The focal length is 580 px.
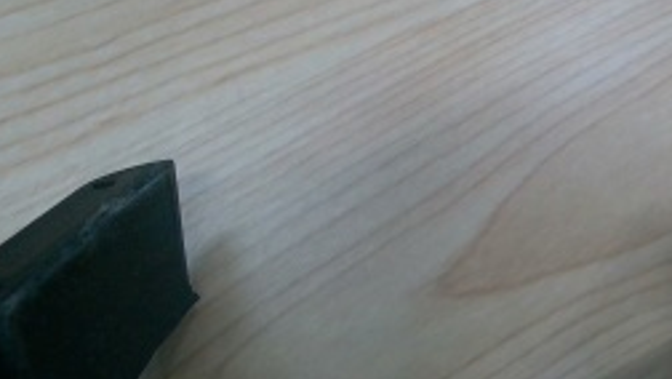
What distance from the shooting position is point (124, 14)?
12.4cm

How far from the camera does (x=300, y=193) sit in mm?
106

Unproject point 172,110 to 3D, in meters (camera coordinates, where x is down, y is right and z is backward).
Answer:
(-0.015, -0.031, -0.115)

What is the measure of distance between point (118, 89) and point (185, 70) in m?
0.013

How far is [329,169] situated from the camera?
107mm

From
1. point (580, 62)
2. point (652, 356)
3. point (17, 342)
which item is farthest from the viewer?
point (580, 62)

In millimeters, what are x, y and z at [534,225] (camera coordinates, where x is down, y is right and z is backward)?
(6, 35, -99)

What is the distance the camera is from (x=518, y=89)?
110 millimetres

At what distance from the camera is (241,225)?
0.343 ft

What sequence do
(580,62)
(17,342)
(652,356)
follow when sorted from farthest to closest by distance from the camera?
(580,62), (652,356), (17,342)

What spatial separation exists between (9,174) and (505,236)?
3.54 inches

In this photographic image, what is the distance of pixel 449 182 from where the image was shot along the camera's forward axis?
0.104m

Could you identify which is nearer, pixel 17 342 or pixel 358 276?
pixel 17 342

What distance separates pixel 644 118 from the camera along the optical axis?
4.15 inches

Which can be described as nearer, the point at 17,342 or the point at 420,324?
the point at 17,342

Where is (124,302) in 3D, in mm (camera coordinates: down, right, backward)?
(14, -26, -75)

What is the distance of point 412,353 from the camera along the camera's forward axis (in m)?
0.094

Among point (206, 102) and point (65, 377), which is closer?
point (65, 377)

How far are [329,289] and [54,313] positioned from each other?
0.045m

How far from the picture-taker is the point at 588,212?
0.326ft

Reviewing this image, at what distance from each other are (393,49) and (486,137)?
27mm

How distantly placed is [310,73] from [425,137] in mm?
26

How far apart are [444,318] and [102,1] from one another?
0.095 meters
